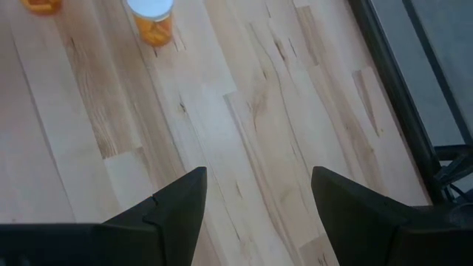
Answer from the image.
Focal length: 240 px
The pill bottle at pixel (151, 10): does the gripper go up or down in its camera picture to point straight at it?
up

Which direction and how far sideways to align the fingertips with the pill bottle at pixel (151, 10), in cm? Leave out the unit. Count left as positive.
+9.3

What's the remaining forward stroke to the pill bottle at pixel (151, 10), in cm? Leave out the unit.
16.3

